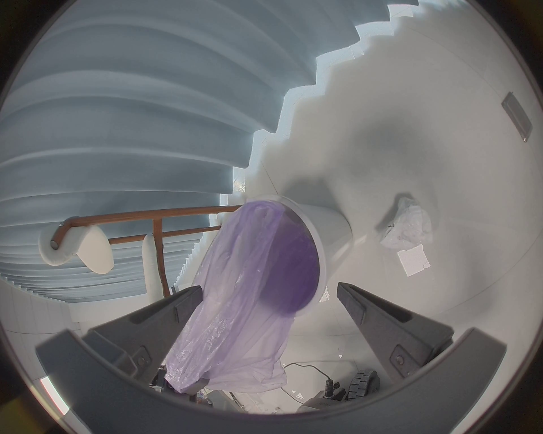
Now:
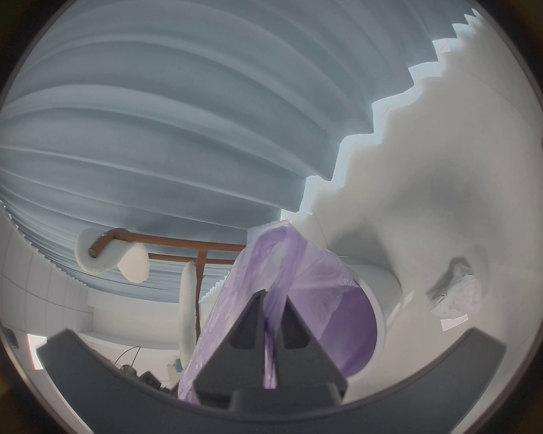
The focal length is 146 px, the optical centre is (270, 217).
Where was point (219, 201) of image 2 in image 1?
[168, 167]
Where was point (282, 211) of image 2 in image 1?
[234, 169]
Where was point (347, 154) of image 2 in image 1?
[292, 107]
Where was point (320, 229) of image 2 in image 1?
[271, 181]
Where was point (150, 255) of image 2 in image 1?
[111, 240]
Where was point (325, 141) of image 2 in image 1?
[268, 94]
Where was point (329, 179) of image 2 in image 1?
[274, 131]
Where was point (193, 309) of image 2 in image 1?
[158, 275]
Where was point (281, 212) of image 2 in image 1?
[232, 170]
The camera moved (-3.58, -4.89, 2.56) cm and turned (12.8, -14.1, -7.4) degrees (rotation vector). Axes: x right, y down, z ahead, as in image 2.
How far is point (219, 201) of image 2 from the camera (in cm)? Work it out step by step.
Same point in image 1: (168, 167)
Lens distortion: too large to triangulate
Estimated depth ≈ 57.3 cm
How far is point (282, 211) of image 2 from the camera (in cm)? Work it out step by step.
Same point in image 1: (234, 169)
Lens distortion: small
Corrected for the turn = (234, 169) rotated by (-12.8, 14.1, 7.4) degrees = (275, 202)
Parallax in y = 202 - 211 = -9 px, too small to triangulate
Estimated depth ≈ 72.7 cm
